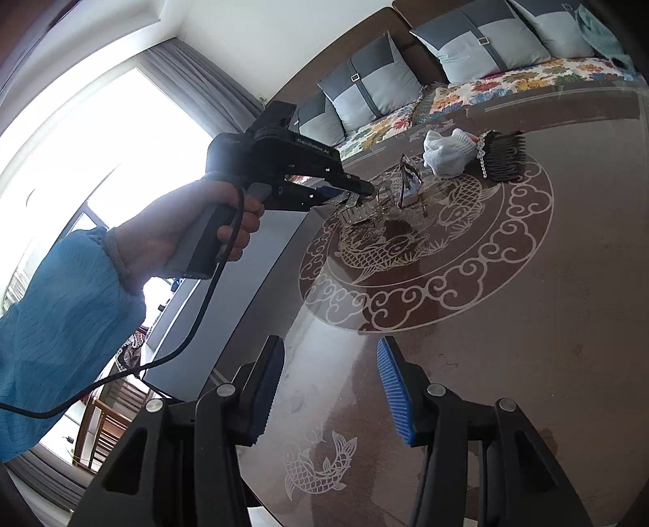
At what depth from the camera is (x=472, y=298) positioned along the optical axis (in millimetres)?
163

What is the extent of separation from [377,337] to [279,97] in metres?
1.989

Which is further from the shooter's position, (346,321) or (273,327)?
(273,327)

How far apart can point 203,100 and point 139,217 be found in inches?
81.41

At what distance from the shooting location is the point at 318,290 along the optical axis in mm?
313

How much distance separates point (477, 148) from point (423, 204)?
0.101 metres

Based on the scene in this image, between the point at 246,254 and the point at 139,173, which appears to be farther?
the point at 139,173

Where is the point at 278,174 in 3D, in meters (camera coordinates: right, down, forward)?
(-0.048, -0.100, 0.223)

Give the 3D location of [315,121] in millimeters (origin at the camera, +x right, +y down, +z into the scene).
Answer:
(-80, -986, 1338)

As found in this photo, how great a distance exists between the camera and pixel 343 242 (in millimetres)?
349

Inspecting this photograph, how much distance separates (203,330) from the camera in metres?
0.375

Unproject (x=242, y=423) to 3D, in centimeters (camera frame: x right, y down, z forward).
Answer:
(-2.7, 4.5, 6.5)

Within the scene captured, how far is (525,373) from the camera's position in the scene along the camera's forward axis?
10.4cm

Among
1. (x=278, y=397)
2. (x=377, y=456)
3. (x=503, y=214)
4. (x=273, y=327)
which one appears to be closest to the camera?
(x=377, y=456)

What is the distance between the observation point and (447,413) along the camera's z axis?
63 mm

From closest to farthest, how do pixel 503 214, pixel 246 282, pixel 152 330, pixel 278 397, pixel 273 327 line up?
1. pixel 503 214
2. pixel 278 397
3. pixel 273 327
4. pixel 246 282
5. pixel 152 330

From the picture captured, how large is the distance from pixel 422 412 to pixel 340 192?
0.844ft

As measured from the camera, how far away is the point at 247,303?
0.436m

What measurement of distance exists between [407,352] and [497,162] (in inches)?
8.76

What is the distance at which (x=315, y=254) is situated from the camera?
0.387 meters

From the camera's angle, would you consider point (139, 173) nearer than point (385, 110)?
No

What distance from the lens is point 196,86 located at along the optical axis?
4.459 feet

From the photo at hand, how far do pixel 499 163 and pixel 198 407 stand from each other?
314 millimetres
